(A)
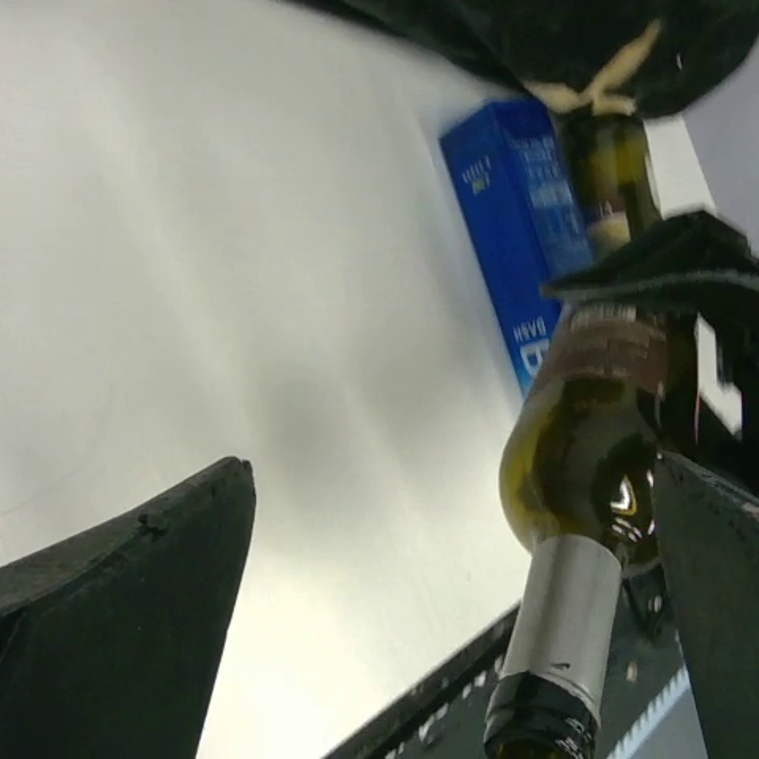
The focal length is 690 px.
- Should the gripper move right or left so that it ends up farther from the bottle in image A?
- Left
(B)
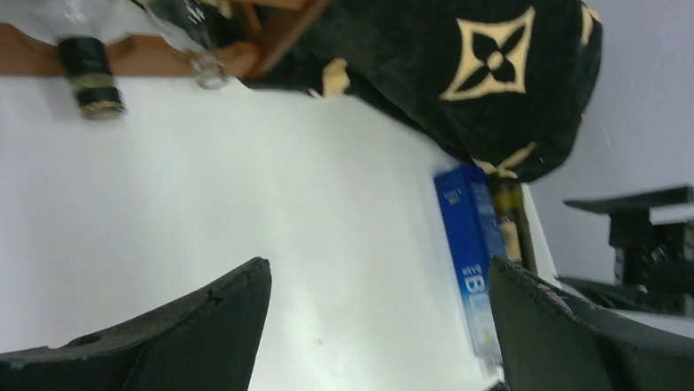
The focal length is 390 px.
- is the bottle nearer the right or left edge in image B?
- Left
